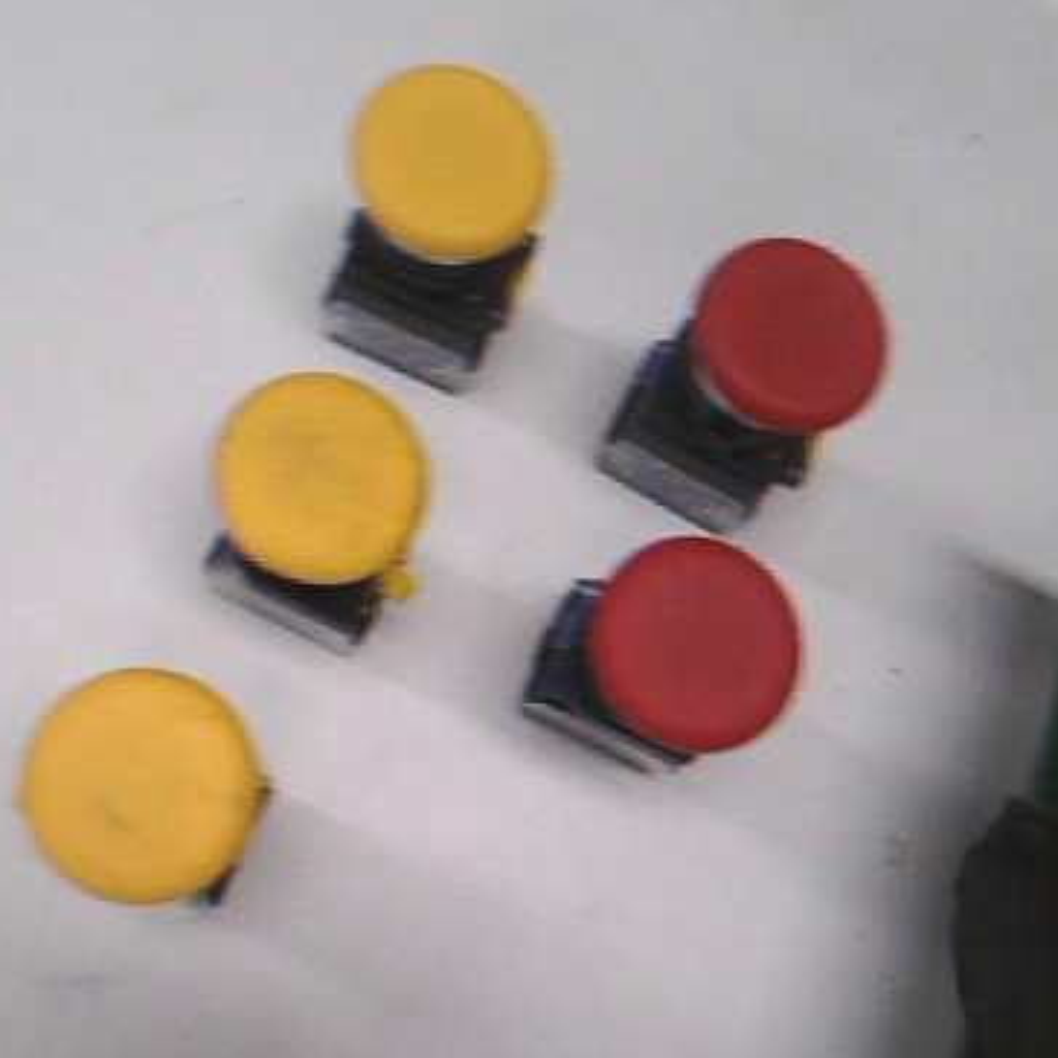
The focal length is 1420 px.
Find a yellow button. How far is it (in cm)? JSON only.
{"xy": [318, 457], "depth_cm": 24.8}
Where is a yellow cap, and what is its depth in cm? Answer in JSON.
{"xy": [454, 167], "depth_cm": 26.4}
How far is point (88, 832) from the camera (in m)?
0.229
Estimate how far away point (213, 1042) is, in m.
0.292
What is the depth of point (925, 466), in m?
0.348
